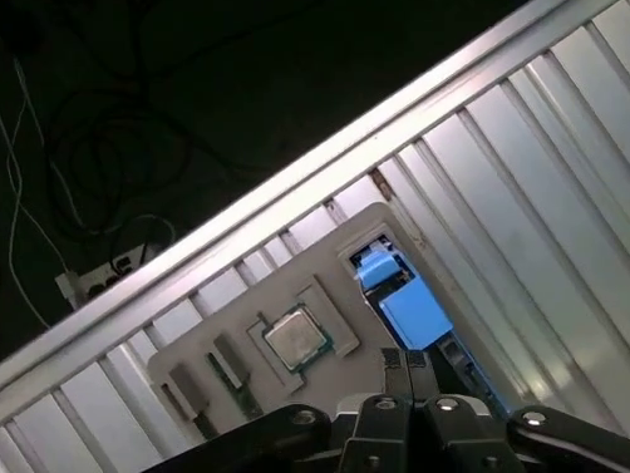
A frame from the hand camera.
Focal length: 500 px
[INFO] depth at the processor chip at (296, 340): 0.34 m
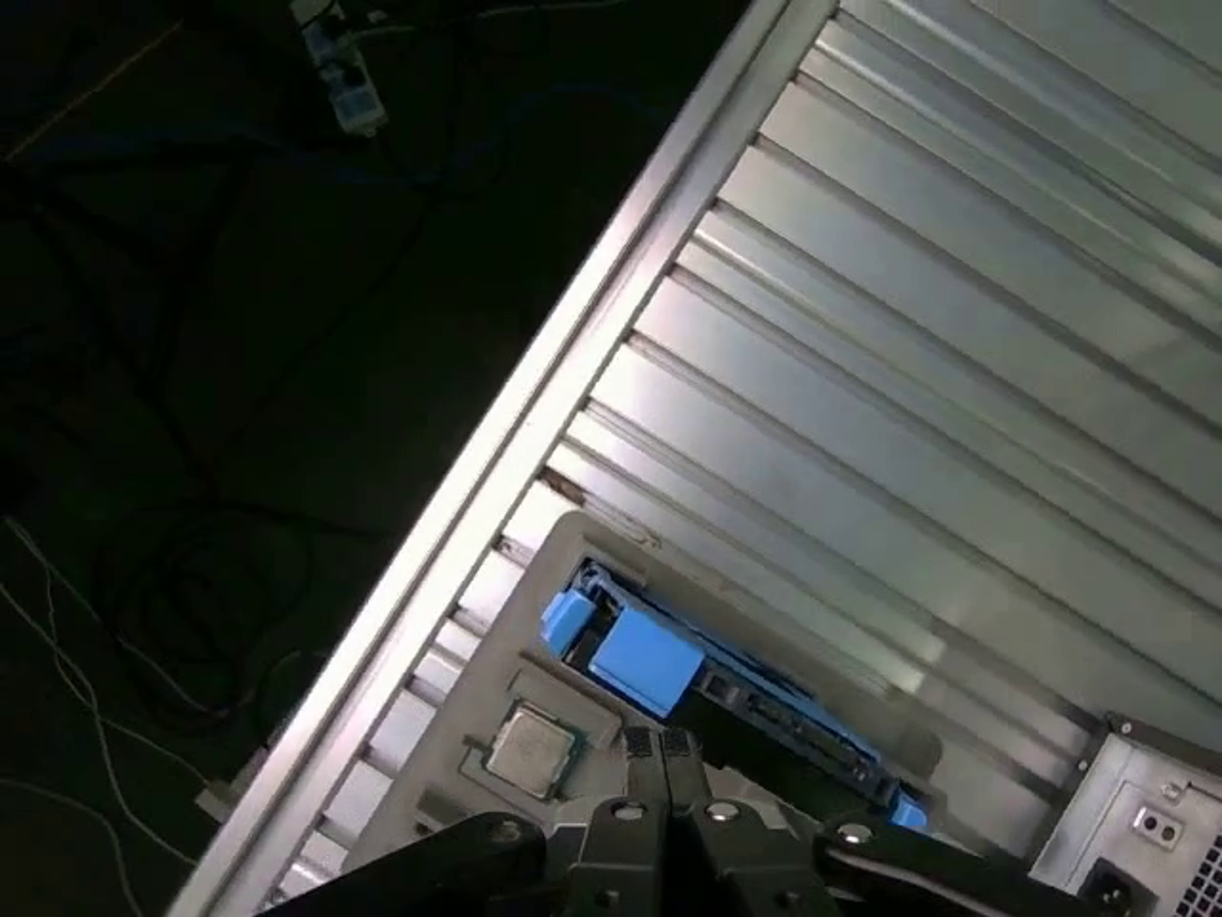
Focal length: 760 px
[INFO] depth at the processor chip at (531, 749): 0.34 m
